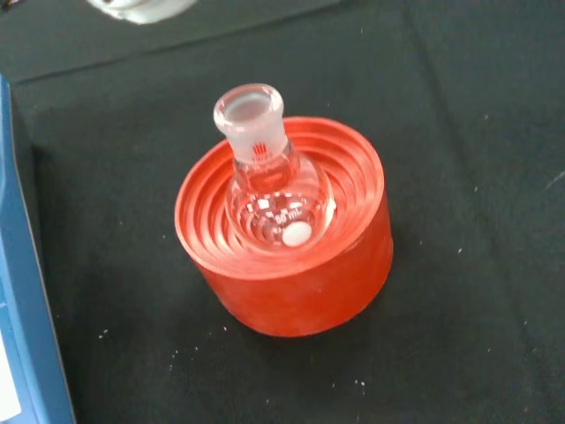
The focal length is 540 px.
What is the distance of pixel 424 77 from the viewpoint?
13.26 inches

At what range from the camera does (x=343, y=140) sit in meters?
0.251

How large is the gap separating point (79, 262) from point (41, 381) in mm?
96

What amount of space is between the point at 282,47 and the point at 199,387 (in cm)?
25.3

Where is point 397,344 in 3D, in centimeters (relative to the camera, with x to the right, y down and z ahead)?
(4.8, 5.6, 23.1)

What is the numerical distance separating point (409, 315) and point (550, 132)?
13.0 centimetres

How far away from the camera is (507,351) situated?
0.719 feet

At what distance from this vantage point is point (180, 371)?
247mm

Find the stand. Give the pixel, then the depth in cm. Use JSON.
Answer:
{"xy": [287, 265], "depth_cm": 21.6}

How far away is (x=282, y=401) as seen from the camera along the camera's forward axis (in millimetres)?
227

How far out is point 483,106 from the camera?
30.9cm

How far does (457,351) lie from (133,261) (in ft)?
0.566

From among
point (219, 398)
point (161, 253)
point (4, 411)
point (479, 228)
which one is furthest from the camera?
point (161, 253)

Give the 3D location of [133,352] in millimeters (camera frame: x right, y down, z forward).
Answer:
(-72, 67, 259)

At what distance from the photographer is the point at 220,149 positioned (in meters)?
0.264

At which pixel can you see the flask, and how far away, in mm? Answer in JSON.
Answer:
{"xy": [265, 181], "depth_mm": 228}

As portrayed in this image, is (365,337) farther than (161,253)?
No

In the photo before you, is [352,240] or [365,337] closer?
[352,240]

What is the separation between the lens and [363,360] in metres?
0.230
